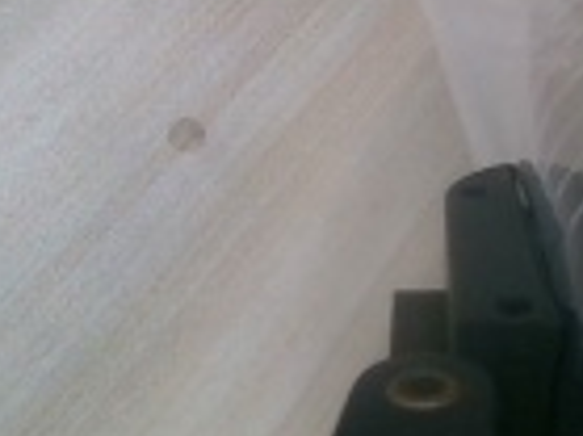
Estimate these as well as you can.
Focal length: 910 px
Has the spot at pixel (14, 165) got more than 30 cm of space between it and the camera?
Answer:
no
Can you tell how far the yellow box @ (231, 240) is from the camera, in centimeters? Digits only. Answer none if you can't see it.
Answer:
none
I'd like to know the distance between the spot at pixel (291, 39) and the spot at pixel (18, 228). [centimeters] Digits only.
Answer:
6.0
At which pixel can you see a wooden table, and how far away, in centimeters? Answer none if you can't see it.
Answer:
(10, 203), 15.4 cm
